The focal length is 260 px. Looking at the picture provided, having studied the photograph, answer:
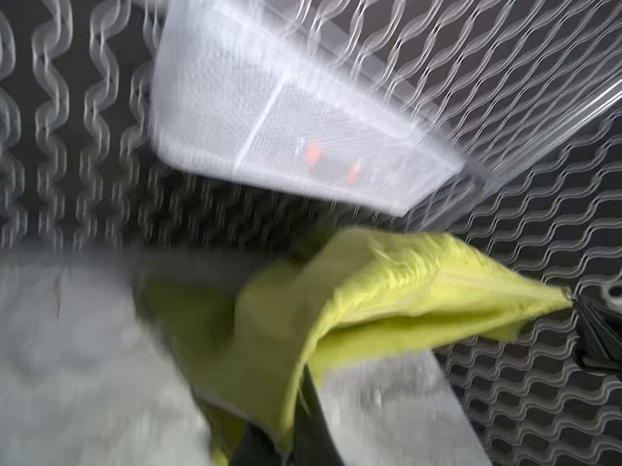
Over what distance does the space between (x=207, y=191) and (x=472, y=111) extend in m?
0.527

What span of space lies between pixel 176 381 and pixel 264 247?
1.040ft

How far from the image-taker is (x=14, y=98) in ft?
0.799

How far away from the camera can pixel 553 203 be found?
67.0 cm

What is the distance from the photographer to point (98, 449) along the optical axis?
29.4cm

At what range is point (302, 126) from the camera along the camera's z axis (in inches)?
10.68

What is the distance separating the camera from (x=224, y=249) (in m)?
0.564

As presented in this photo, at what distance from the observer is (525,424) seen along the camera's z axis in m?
0.675

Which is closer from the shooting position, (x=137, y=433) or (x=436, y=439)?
(x=137, y=433)

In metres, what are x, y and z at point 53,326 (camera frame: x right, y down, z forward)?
(-0.342, 0.116, 0.322)

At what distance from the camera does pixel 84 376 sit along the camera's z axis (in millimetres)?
316

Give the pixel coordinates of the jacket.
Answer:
(388, 290)

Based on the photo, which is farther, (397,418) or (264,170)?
(397,418)

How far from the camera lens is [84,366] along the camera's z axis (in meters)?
0.321

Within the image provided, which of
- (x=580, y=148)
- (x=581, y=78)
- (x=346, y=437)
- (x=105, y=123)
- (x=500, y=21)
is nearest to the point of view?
(x=105, y=123)

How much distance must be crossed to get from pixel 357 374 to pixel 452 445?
0.905ft

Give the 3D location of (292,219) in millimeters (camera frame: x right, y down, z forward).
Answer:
(-44, -30, 586)

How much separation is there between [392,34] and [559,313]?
2.244 feet
